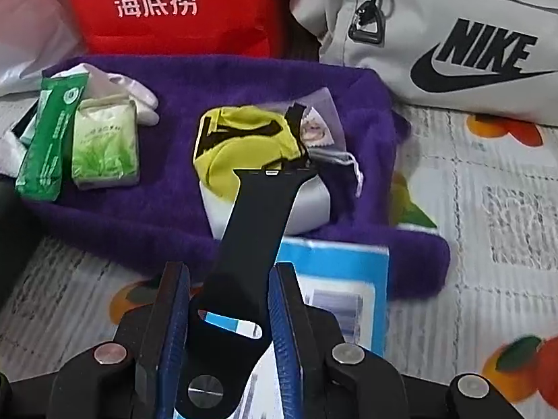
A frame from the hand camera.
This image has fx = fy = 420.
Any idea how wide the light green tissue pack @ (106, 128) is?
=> 5.5 cm wide.
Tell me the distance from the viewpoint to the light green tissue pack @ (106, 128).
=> Roughly 33.5 cm from the viewpoint.
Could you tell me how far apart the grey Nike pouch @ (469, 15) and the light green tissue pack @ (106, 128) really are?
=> Roughly 32.2 cm in a straight line.
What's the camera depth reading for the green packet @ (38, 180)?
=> About 31.8 cm.
